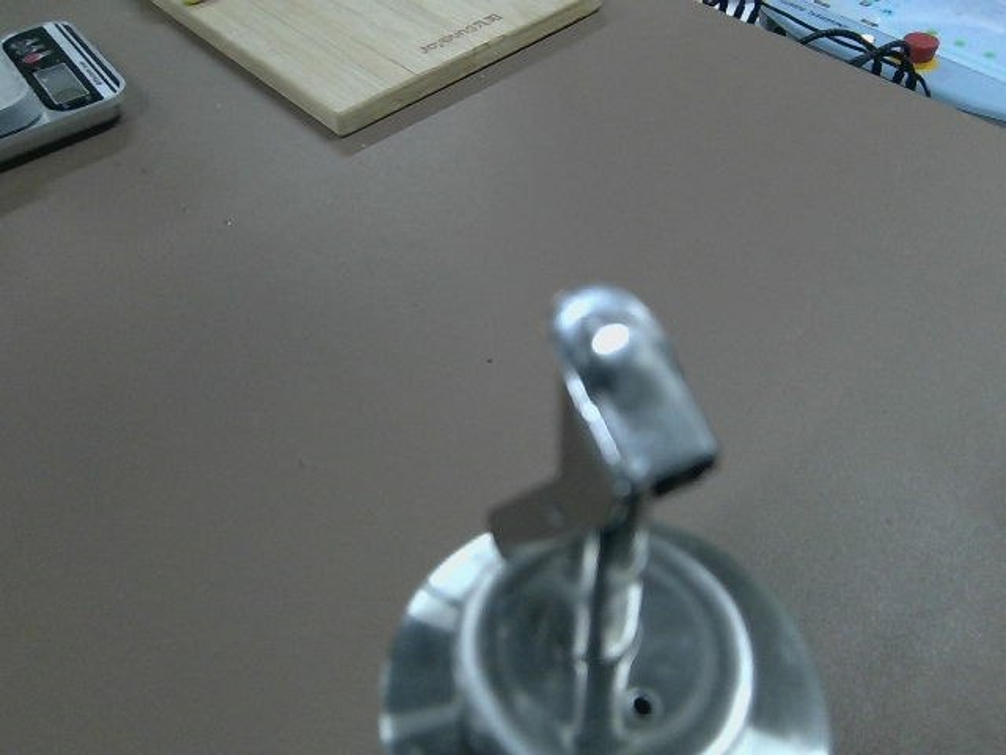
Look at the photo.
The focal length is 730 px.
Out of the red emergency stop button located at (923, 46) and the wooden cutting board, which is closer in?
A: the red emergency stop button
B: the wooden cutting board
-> B
